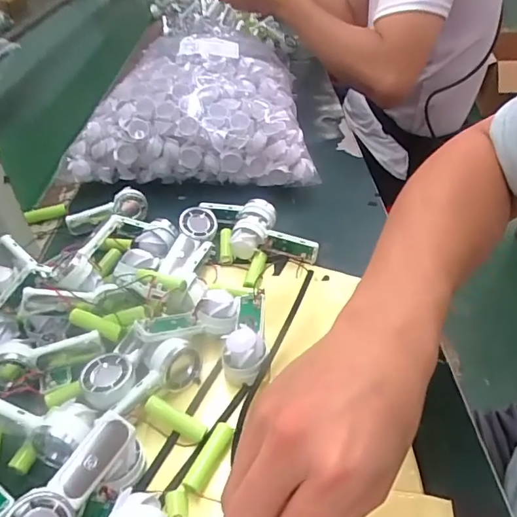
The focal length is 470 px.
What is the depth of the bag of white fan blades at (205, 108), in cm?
65.3
